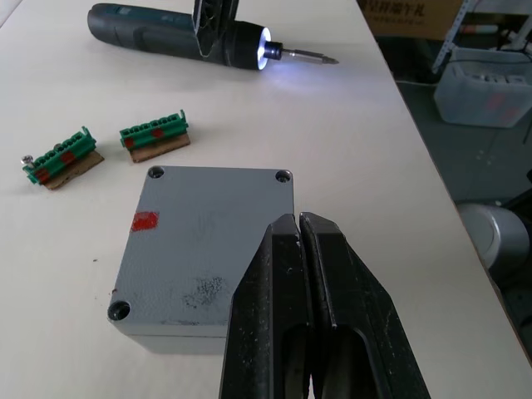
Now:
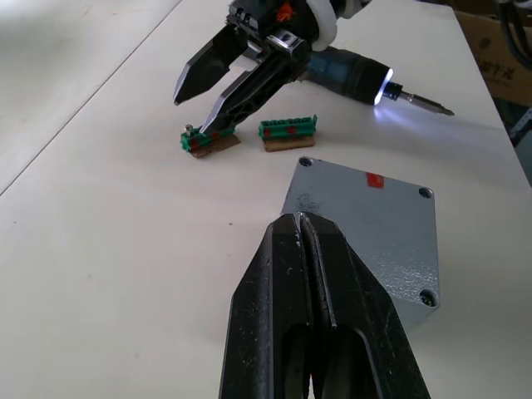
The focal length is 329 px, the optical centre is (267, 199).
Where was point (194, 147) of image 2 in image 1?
[45, 179]
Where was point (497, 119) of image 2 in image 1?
[387, 69]
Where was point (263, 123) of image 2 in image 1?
[122, 132]
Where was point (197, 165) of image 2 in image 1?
[55, 197]
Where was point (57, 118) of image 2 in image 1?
out of view
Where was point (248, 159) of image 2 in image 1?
[117, 175]
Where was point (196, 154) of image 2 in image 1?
[50, 185]
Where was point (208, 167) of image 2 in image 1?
[68, 197]
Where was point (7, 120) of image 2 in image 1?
out of view
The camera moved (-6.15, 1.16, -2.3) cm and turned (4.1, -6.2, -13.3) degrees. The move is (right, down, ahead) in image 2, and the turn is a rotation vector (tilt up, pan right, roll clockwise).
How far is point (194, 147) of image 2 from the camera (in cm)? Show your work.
In image 1: (45, 179)
Lens distortion: small
With the camera's turn undone = (45, 179) rotated by (-4.1, 6.2, 13.3) degrees = (101, 160)
Parallax in x = 101 - 194 = -93 px
Pixels from centre = 101 - 267 = -166 px
Depth = (focal length · move right - pixels from centre · move ahead) / parallax = (329 · (-6.15) - (-166) · (-2.3)) / (-93) = (-2023.35 - 381.8) / (-93) = -2405.15 / (-93) = 25.9 cm
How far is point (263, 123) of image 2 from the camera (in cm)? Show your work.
In image 1: (122, 132)
Lens distortion: small
With the camera's turn undone = (122, 132) rotated by (-4.1, 6.2, 13.3) degrees = (180, 132)
Parallax in x = 180 - 263 = -83 px
Pixels from centre = 180 - 267 = -87 px
Depth = (focal length · move right - pixels from centre · move ahead) / parallax = (329 · (-6.15) - (-87) · (-2.3)) / (-83) = (-2023.35 - 200.1) / (-83) = -2223.45 / (-83) = 26.8 cm
